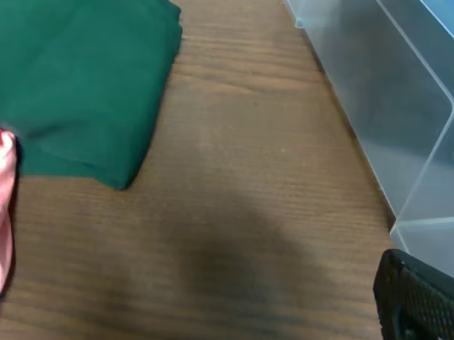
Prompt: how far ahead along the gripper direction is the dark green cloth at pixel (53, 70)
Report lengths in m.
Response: 0.159

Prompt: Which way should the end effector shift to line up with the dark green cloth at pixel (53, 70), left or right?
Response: left

